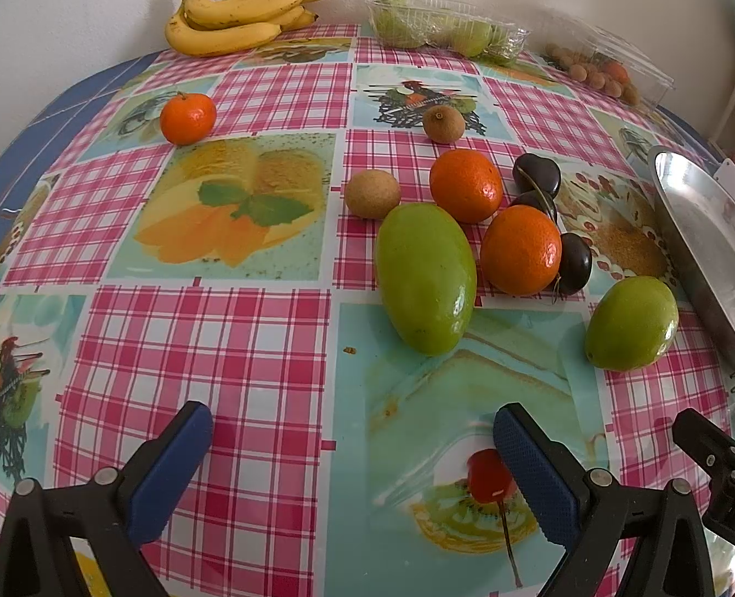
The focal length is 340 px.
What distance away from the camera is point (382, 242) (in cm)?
11.6

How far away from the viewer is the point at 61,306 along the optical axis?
0.404 feet

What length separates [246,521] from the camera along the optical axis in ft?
0.286

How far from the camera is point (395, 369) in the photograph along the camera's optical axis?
118mm

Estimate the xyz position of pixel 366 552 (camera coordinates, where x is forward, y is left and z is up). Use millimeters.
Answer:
(84, -1, -80)

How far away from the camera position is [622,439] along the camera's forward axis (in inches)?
4.05

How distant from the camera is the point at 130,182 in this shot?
0.173 metres

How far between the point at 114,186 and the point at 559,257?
10.24 inches

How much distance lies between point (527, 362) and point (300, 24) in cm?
46.5

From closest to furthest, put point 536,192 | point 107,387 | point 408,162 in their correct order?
point 107,387
point 536,192
point 408,162

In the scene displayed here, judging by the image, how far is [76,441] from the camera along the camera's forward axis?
91 millimetres

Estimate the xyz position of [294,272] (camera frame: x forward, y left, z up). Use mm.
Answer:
(138, 30, 11)

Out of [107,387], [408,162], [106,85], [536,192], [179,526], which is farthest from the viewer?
[106,85]

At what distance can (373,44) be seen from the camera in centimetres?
30.1

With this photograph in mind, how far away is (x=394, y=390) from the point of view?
11.4 cm

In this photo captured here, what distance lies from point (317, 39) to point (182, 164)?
10.51 inches

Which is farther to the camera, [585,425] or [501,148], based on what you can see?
[501,148]

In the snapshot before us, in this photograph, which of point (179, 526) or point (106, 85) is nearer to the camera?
point (179, 526)

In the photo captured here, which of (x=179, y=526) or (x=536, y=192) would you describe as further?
(x=536, y=192)

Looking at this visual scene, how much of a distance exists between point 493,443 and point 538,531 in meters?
0.040

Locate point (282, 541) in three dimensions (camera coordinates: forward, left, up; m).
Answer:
(0.085, 0.026, -0.078)

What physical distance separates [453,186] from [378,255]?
52 mm

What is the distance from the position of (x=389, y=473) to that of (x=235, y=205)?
0.142 metres
